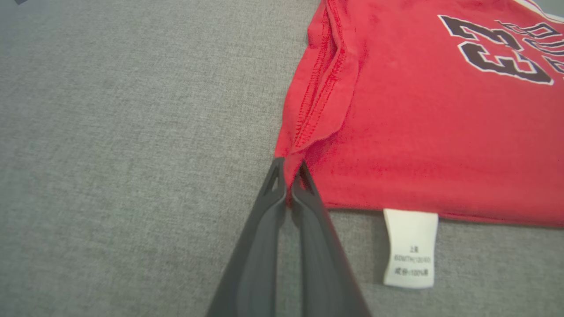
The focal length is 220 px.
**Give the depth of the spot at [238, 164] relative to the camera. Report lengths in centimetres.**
11.3

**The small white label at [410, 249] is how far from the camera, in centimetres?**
9.6

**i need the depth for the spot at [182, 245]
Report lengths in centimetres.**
9.5

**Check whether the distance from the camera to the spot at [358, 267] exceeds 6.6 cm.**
Yes.

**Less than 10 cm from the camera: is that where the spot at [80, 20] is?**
No.

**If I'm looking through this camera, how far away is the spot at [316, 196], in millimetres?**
80

